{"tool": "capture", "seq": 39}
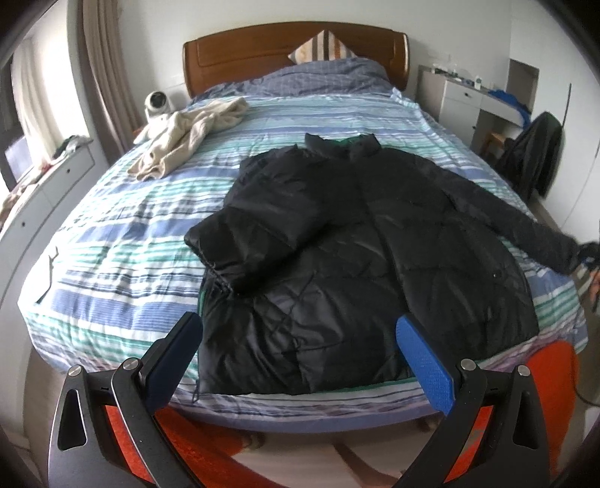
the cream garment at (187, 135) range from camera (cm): 71
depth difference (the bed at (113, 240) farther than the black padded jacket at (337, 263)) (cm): 11
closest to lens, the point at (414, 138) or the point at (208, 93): point at (414, 138)
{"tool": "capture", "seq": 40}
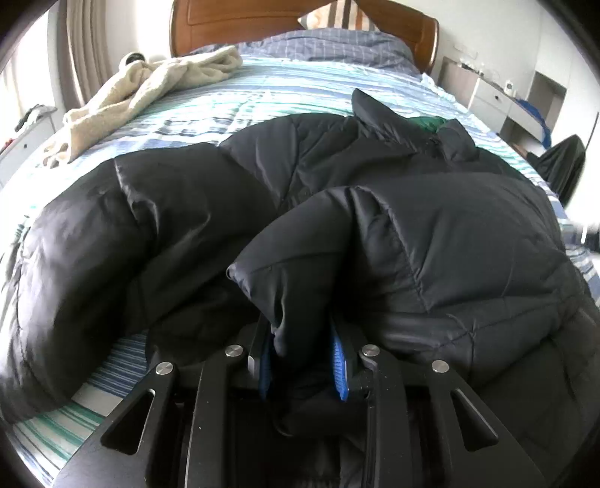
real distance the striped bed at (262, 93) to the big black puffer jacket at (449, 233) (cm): 42
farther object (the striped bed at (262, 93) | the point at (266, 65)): point at (266, 65)
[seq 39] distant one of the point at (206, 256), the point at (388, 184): point at (388, 184)
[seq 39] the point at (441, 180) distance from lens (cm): 46
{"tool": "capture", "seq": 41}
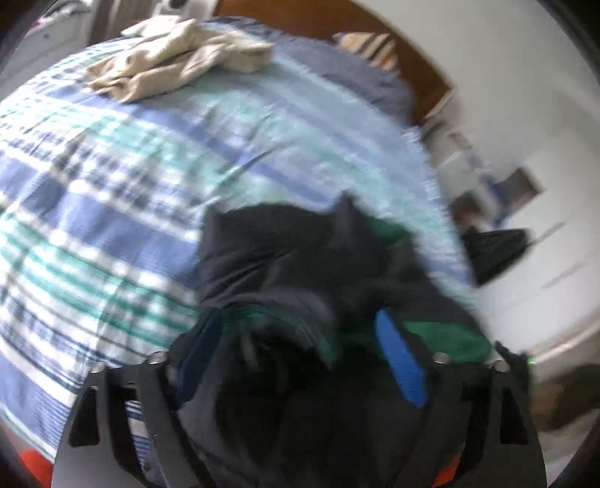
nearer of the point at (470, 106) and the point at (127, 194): point at (127, 194)
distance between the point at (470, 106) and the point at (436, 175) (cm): 82
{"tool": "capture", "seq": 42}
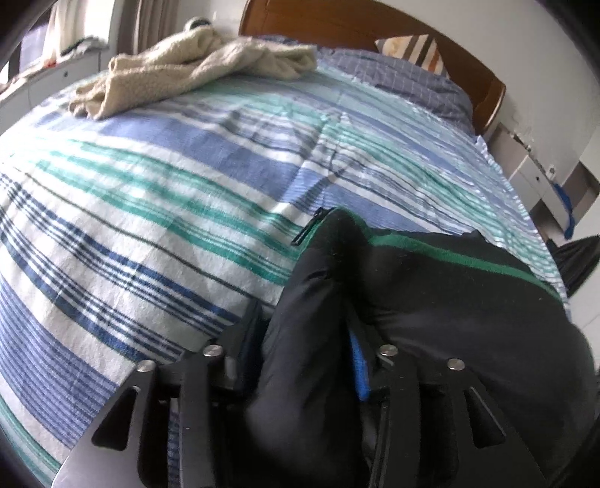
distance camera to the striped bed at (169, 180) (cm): 14
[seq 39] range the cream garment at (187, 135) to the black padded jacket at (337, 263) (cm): 75
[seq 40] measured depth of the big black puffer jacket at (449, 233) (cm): 9
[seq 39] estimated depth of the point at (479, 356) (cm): 20
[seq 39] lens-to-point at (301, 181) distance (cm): 39
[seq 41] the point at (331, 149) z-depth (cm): 55
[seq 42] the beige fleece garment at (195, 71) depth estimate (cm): 25
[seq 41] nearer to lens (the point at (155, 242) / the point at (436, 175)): point at (155, 242)
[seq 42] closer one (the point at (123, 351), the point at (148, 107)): point at (123, 351)
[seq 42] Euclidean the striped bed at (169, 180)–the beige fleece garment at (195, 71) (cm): 25
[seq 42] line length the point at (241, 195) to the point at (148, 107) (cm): 20
